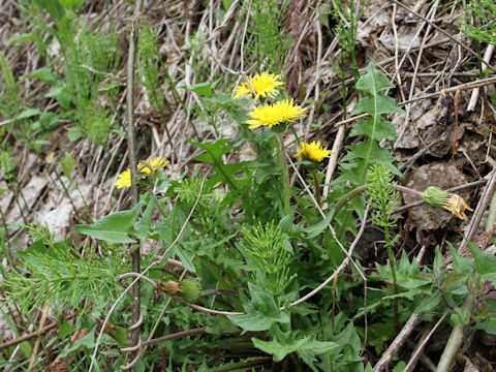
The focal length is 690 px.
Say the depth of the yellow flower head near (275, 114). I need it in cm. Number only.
49.6

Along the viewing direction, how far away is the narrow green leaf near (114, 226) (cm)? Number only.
47.9

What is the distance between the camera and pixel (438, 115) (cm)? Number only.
61.6

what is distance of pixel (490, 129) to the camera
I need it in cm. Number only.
59.5

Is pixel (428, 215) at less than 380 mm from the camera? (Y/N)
N

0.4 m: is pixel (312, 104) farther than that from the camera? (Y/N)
Y

